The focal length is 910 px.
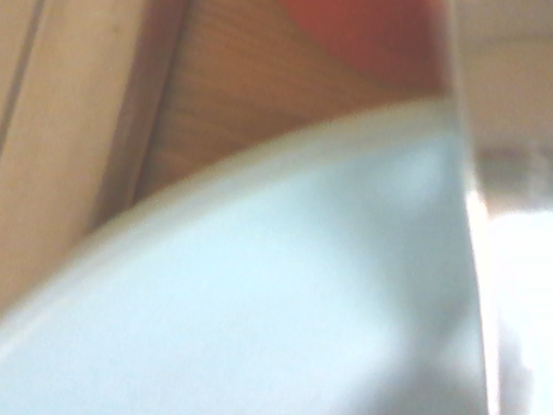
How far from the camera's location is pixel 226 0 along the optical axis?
20.2cm

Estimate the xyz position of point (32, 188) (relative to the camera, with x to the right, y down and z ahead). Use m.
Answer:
(-0.049, -0.004, 0.183)

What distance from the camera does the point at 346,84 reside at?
0.669 ft

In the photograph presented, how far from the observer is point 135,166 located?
193mm

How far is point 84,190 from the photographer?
185 mm

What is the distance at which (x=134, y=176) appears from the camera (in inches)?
7.59

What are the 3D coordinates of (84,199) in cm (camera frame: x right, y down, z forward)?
(-3.9, -0.2, 18.5)

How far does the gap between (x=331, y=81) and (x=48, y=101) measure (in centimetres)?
6.2

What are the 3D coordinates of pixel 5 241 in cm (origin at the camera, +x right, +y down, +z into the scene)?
(-5.4, 0.7, 18.2)

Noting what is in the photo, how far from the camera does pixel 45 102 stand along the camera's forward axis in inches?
7.23

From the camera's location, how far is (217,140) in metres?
0.201

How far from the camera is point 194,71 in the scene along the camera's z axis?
201mm

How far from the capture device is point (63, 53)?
0.185 metres
